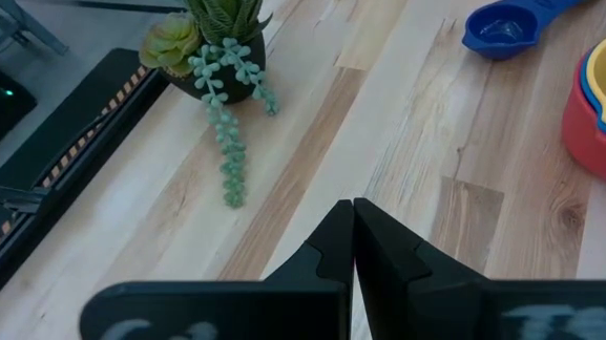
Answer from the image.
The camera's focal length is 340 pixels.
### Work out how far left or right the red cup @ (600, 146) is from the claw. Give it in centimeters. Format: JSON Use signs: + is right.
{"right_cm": 14}

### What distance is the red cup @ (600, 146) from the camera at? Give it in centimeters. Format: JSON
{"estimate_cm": 18}

